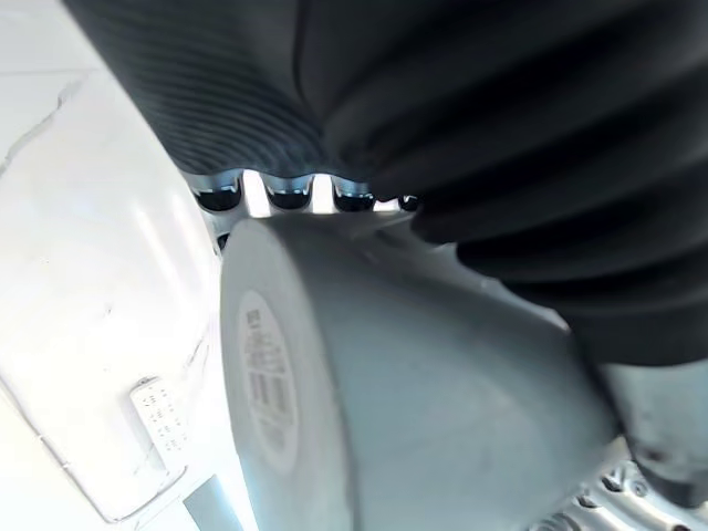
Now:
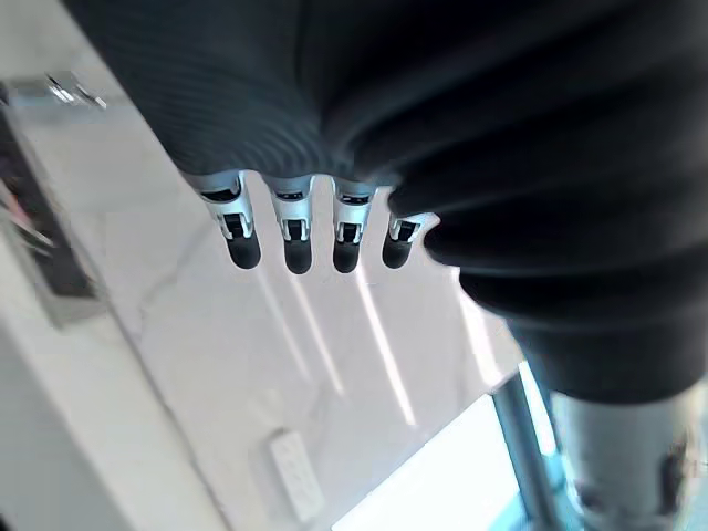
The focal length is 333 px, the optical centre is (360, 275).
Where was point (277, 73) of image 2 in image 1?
on the gripper
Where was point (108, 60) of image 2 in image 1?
on the gripper
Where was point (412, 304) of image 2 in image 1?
hidden
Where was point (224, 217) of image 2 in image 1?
on the gripper
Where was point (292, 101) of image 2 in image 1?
on the gripper
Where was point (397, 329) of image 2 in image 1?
hidden
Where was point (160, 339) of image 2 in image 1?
out of view
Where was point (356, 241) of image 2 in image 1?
moved
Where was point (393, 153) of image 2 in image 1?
on the gripper
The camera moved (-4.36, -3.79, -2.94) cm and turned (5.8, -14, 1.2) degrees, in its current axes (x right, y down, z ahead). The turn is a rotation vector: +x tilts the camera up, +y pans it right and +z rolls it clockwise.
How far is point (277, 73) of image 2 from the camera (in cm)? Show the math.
In image 1: it moves with the camera, so can't triangulate
Depth by eye ≈ 5.9 cm
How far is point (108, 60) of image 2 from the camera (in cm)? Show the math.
In image 1: it moves with the camera, so can't triangulate
Depth by eye ≈ 6.2 cm
